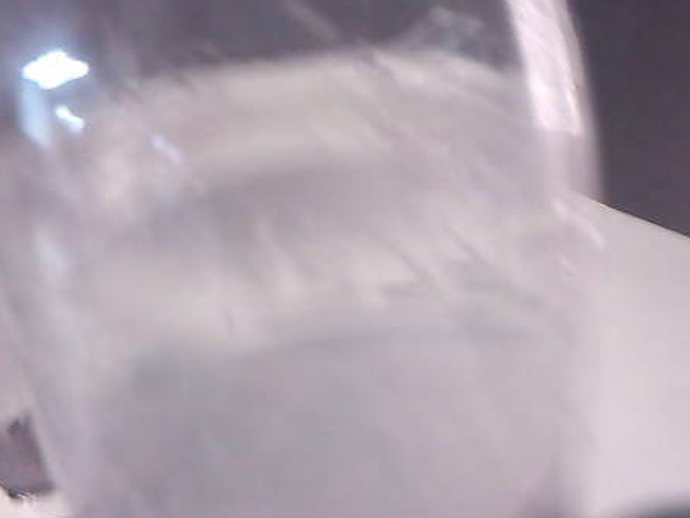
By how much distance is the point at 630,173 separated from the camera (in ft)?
4.976

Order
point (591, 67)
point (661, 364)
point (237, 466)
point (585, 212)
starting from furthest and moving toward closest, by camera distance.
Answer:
point (591, 67)
point (585, 212)
point (661, 364)
point (237, 466)

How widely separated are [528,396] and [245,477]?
11.5 centimetres

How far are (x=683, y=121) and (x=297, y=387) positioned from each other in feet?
4.883

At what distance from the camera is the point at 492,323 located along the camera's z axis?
12.20 inches

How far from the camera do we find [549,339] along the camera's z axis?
1.027 ft

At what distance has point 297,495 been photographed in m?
0.234

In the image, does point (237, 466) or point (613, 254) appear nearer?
point (237, 466)

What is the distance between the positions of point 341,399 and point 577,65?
1.253 metres

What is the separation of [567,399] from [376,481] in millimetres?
95

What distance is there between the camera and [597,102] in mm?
1405

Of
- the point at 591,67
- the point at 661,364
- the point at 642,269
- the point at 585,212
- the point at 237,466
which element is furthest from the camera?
the point at 591,67

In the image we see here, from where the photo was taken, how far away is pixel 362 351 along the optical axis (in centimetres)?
28.6

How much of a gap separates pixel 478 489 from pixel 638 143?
1.420m

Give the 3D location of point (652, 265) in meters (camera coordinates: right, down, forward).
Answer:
(0.170, 0.003, 0.377)

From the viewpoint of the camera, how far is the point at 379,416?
261 millimetres

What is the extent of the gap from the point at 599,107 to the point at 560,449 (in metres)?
1.290

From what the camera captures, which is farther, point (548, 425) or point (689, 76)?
point (689, 76)

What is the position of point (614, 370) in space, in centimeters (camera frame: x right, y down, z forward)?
(11.9, 4.9, 30.0)

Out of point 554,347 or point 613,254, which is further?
point 613,254

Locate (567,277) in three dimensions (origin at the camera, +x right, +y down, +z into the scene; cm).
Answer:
(11.8, 1.0, 36.4)

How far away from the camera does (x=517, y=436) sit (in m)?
0.260

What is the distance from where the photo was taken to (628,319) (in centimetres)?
33.4
